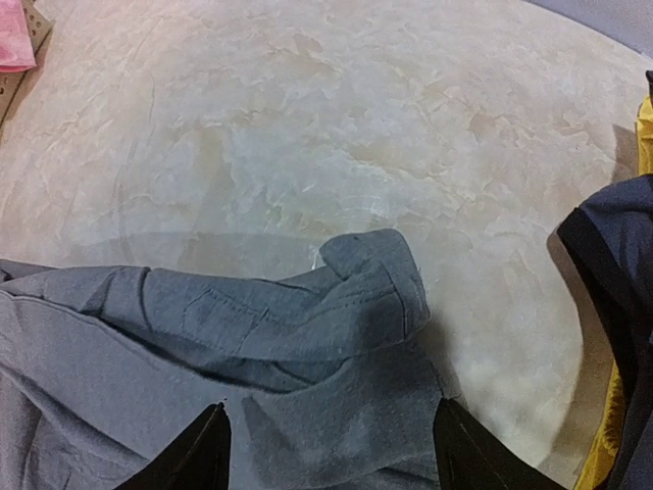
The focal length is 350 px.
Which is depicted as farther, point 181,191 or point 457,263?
point 181,191

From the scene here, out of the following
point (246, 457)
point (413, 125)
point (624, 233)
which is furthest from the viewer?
point (413, 125)

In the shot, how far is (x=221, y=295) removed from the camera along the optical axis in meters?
0.170

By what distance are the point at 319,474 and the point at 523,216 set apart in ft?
0.598

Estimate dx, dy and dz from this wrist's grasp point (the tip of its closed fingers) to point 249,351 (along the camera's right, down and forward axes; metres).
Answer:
(-0.041, 0.001, 0.073)

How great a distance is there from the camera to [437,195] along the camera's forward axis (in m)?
0.189

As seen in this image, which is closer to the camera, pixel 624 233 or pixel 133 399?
pixel 624 233

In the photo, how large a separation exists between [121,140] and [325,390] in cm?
23.5

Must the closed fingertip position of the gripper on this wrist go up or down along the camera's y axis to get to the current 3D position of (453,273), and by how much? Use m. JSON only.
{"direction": "up", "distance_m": 0.037}

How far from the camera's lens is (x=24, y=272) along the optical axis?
0.227 meters

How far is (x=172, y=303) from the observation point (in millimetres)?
169

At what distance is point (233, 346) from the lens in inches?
6.57

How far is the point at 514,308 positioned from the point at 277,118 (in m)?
0.184

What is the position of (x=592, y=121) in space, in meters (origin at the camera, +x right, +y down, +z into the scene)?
(0.182, -0.084, 0.181)

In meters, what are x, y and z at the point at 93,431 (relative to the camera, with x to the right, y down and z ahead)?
(-0.153, 0.122, 0.168)

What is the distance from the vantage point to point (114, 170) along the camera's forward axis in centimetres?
23.0

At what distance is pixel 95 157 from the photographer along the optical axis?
9.32 inches

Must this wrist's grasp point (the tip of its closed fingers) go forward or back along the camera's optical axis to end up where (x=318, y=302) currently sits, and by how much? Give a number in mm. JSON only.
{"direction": "forward", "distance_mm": 76}

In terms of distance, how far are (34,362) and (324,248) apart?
8.51 inches

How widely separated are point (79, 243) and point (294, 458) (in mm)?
219

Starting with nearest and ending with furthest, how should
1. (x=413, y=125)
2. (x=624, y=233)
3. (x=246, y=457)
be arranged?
(x=624, y=233) → (x=246, y=457) → (x=413, y=125)

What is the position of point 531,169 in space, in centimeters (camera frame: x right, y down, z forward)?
(12.3, -4.5, 18.3)

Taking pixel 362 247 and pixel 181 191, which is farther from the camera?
pixel 181 191

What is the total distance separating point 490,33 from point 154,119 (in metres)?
0.260

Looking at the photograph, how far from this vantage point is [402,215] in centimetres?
19.0

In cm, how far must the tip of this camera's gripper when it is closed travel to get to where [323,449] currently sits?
8.5

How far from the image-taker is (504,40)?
0.202 metres
